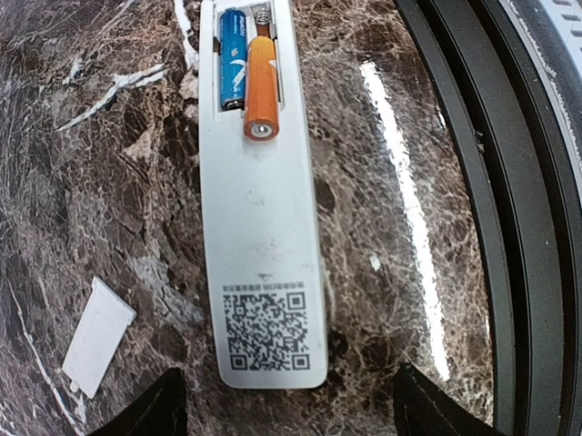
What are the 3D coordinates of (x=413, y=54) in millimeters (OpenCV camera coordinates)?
(54, -68, 109)

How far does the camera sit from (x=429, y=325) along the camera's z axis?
10.3cm

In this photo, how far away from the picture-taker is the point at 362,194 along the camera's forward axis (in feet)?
0.359

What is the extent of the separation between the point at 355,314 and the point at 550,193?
98 millimetres

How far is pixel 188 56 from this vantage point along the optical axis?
0.406 feet

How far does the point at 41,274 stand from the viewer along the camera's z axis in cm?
13.0

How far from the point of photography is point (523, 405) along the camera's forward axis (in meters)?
0.092

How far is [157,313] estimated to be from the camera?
0.389 ft

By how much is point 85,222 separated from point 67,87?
0.266 feet

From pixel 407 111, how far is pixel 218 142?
0.071m

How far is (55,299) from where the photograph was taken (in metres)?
0.128

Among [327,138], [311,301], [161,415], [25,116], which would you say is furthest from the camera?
[25,116]

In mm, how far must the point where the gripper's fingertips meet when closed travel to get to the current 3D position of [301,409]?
26

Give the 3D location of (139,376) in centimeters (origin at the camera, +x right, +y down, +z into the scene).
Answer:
(-6.5, 7.1, 11.8)

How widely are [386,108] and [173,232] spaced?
0.317ft

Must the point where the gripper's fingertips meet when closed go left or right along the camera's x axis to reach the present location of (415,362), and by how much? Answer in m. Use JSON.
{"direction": "right", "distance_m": 0.047}

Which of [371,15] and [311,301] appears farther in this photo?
[371,15]

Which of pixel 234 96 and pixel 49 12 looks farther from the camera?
pixel 49 12

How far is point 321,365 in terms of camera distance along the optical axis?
0.286 feet

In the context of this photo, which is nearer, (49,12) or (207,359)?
(207,359)

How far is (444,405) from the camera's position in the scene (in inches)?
2.45

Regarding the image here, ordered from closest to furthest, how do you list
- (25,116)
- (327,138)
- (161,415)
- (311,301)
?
(161,415) < (311,301) < (327,138) < (25,116)

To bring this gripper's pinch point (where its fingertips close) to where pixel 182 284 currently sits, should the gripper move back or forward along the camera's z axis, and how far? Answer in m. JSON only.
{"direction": "forward", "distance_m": 0.025}

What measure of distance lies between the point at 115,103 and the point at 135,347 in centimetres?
11.4

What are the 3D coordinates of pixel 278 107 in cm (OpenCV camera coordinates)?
(-0.1, -3.5, 9.3)

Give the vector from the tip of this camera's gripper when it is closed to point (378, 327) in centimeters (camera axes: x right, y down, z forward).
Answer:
(3.2, -1.5, 1.3)

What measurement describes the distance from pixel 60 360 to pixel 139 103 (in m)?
0.140
